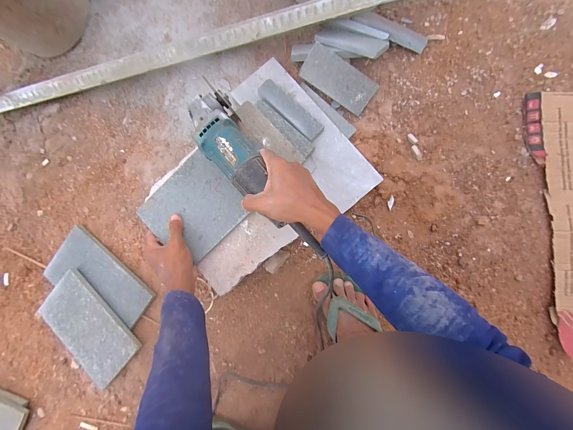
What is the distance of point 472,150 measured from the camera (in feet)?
1.608

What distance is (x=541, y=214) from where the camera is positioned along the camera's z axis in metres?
0.462

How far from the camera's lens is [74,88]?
0.557 m

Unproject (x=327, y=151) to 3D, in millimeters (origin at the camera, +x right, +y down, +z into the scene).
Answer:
(81, -125, 490)

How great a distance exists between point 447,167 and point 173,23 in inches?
26.53

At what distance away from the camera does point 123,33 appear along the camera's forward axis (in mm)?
580

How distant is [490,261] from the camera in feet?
1.527

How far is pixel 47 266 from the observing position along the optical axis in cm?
59.5

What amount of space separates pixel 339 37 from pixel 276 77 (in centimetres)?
14.3

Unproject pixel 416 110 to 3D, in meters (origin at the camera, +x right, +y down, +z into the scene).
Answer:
(0.265, -0.213, 0.504)

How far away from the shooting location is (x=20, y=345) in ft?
1.985

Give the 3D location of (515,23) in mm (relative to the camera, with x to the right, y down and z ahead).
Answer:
(454, -379, 489)

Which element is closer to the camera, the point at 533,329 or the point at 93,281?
the point at 533,329

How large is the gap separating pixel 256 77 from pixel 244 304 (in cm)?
47.6

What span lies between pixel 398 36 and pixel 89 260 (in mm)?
817

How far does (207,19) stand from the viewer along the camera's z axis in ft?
1.816

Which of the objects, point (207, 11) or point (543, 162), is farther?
point (207, 11)

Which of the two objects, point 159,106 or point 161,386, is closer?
point 161,386

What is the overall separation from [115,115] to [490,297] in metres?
0.889

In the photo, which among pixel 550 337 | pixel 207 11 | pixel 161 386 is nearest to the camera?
pixel 161 386

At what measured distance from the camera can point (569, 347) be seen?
0.451 meters

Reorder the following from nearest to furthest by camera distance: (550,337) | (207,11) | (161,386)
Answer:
(161,386)
(550,337)
(207,11)

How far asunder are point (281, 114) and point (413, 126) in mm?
271
